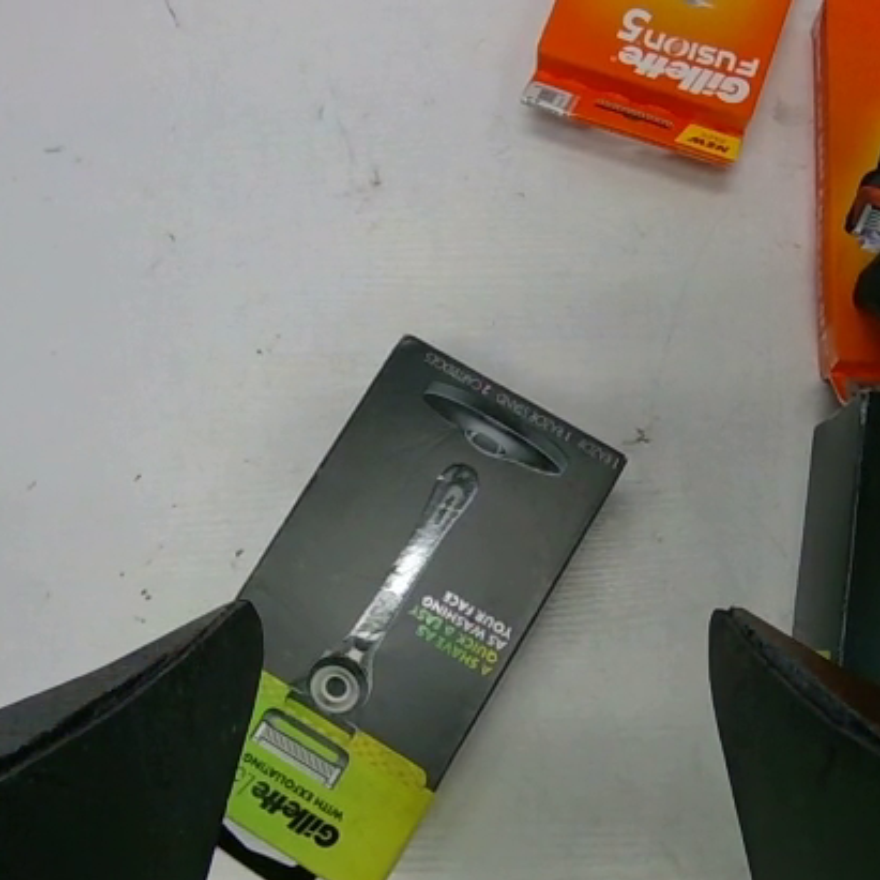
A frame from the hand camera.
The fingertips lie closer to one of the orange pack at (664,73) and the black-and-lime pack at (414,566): the black-and-lime pack.
